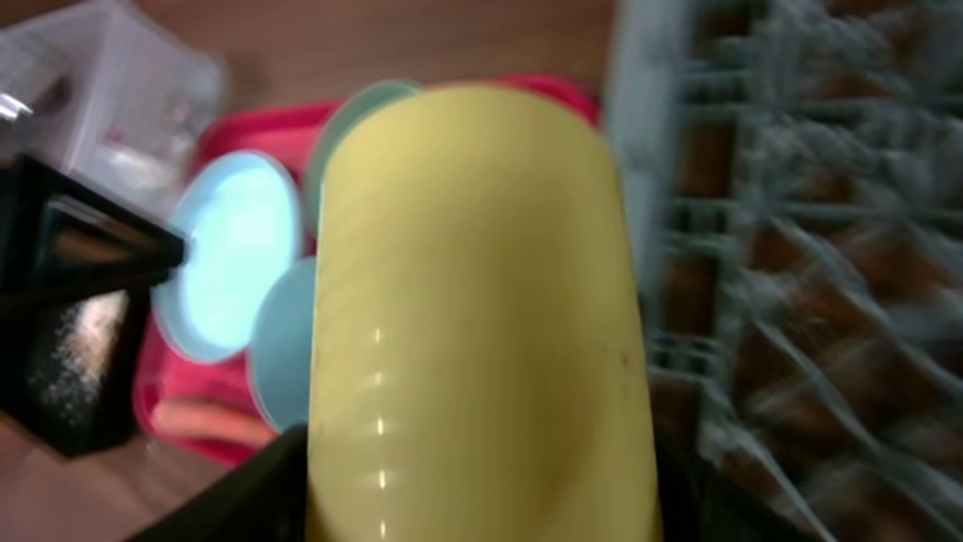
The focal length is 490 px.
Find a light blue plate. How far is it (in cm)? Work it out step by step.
Location: (235, 219)
Edge pixels: (171, 343), (277, 165)
Apparent size = sqrt((277 - 171)^2 + (343 - 165)^2) = 207 px
True size: about 18.7 cm
Depth = focal length * true size / apparent size = 490 * 18.7 / 207 = 44.3 cm
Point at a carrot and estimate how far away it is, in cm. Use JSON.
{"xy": [188, 419], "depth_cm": 38.5}
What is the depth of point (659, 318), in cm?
26.3
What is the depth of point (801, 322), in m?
0.235
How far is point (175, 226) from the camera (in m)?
0.471
